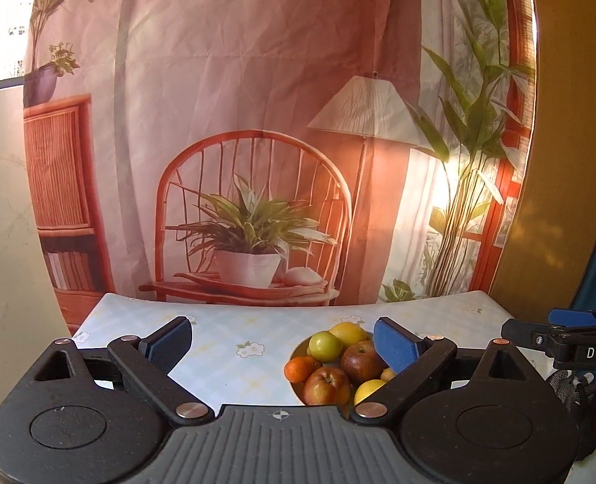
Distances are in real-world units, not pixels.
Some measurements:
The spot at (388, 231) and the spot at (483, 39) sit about 53.5cm from each other.
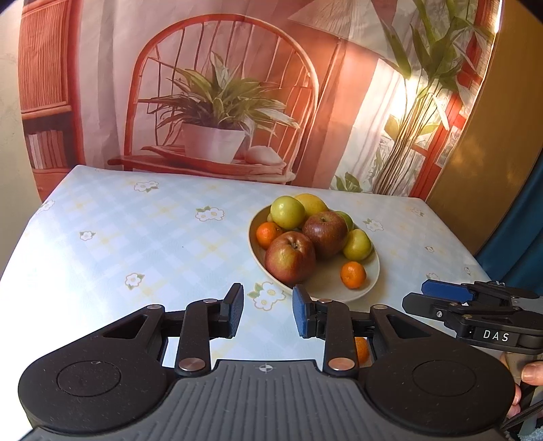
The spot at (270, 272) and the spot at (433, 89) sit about 63.6cm from each other.
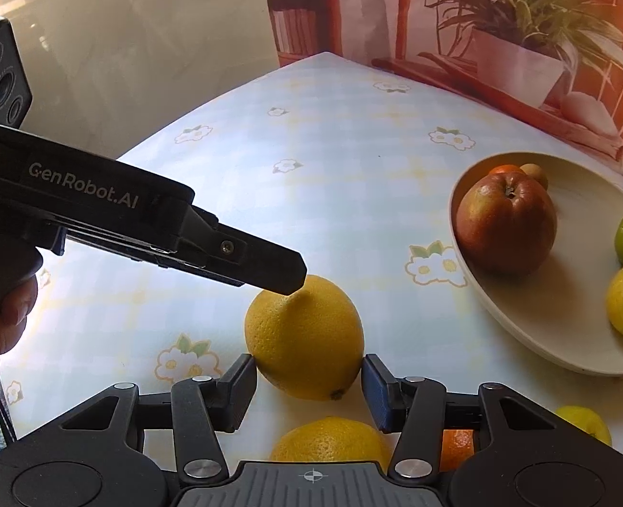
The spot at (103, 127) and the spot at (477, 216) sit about 109.1cm from each other.
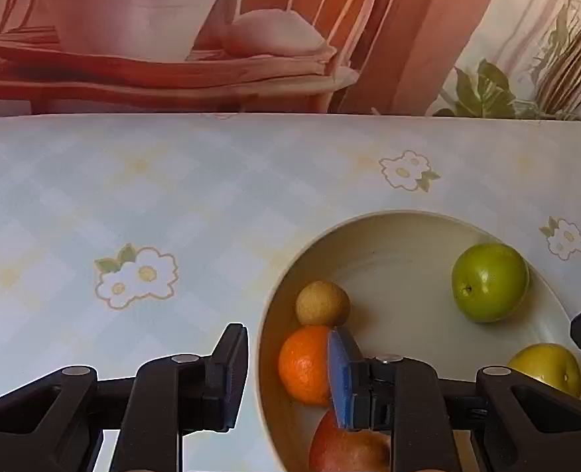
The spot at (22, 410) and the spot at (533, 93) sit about 60.8cm from each other.
